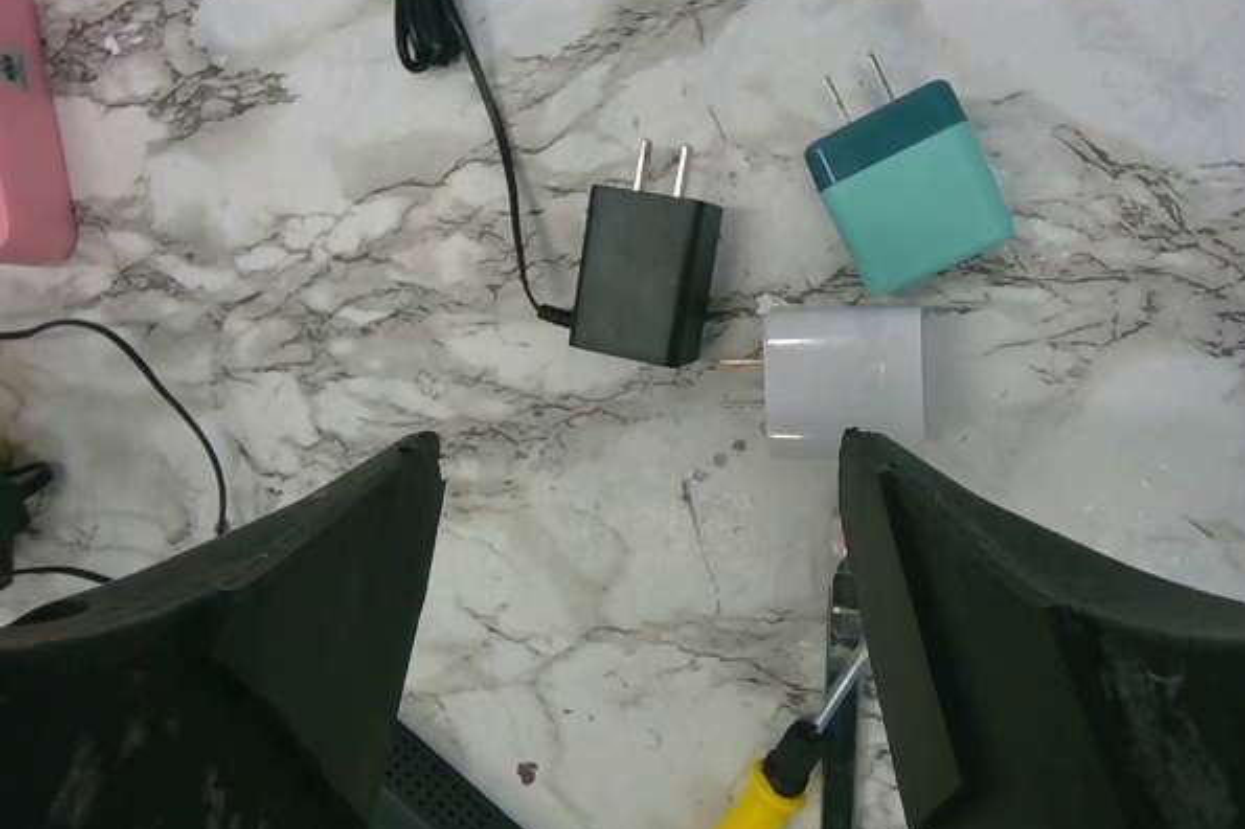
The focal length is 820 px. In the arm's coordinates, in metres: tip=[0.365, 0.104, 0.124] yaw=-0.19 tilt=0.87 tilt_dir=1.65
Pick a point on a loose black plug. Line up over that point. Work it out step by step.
Loose black plug: pixel (649, 273)
Where the gripper would land: (769, 394)
Offset right in the image ≈ -0.028 m
Offset up in the image ≈ 0.036 m
Image right, in the arm's axes = (cos(yaw), sin(yaw)) = (cos(-0.19), sin(-0.19)) = (0.982, -0.189)
Image up, in the arm's axes = (-sin(yaw), cos(yaw)) = (0.189, 0.982)
Move = offset right * image right + offset up * image up = -0.028 * (0.982, -0.189) + 0.036 * (0.189, 0.982) = (-0.021, 0.041) m
New position = tip + move = (0.365, 0.104) + (-0.021, 0.041) = (0.344, 0.145) m
Length of the move = sqrt((-0.021)^2 + 0.041^2) = 0.046 m
Lined up to begin with (within 0.02 m)? 0.046 >= 0.02, so no
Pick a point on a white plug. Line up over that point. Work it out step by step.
White plug: pixel (846, 375)
Where the gripper would land: (769, 394)
Offset right in the image ≈ 0.027 m
Offset up in the image ≈ 0.008 m
Image right, in the arm's axes = (cos(yaw), sin(yaw)) = (cos(-0.19), sin(-0.19)) = (0.982, -0.189)
Image up, in the arm's axes = (-sin(yaw), cos(yaw)) = (0.189, 0.982)
Move = offset right * image right + offset up * image up = 0.027 * (0.982, -0.189) + 0.008 * (0.189, 0.982) = (0.028, 0.003) m
New position = tip + move = (0.365, 0.104) + (0.028, 0.003) = (0.393, 0.107) m
Length of the move = sqrt(0.028^2 + 0.003^2) = 0.028 m
Lined up to begin with (within 0.02 m)? 0.028 >= 0.02, so no
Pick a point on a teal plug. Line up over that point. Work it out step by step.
Teal plug: pixel (909, 187)
Where the gripper would land: (769, 394)
Offset right in the image ≈ 0.043 m
Offset up in the image ≈ 0.056 m
Image right, in the arm's axes = (cos(yaw), sin(yaw)) = (cos(-0.19), sin(-0.19)) = (0.982, -0.189)
Image up, in the arm's axes = (-sin(yaw), cos(yaw)) = (0.189, 0.982)
Move = offset right * image right + offset up * image up = 0.043 * (0.982, -0.189) + 0.056 * (0.189, 0.982) = (0.053, 0.047) m
New position = tip + move = (0.365, 0.104) + (0.053, 0.047) = (0.418, 0.151) m
Length of the move = sqrt(0.053^2 + 0.047^2) = 0.071 m
Lined up to begin with (within 0.02 m)? 0.071 >= 0.02, so no
